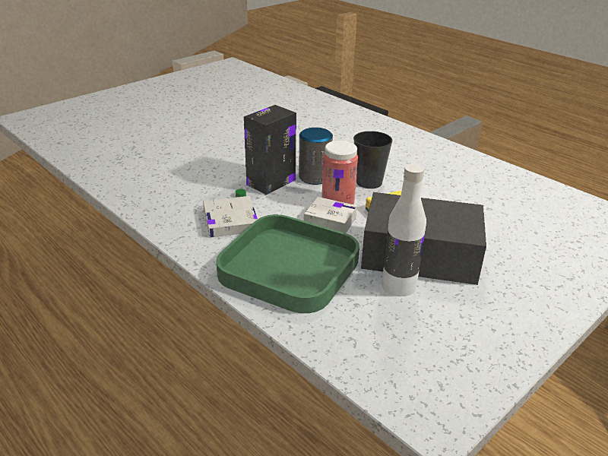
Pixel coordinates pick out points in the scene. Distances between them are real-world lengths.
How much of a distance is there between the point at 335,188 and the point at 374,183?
0.463ft

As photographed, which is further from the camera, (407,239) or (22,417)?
(22,417)

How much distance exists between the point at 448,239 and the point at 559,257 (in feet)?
0.85

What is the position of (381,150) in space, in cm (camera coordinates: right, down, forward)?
(16.6, -16.4, 127.4)

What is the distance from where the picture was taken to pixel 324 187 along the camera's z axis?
48.78 inches

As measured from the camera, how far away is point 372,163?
129.1 cm

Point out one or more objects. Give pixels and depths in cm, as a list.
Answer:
- box (229, 216): 118.7 cm
- jar (340, 172): 119.7 cm

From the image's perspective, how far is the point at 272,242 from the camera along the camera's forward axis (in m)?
1.15

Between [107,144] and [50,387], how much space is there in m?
0.99

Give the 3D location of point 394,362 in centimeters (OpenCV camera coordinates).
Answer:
(13.6, 20.1, 89.4)

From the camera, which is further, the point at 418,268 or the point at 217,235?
the point at 217,235

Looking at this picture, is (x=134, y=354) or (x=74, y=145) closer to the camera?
(x=74, y=145)

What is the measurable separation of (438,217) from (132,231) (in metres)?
0.59

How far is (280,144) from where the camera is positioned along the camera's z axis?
1.27m

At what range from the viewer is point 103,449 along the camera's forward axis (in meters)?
1.83

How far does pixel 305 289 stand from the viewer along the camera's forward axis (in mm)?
1031

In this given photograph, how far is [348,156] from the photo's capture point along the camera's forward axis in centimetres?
118.5

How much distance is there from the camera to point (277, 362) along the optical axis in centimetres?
214.2
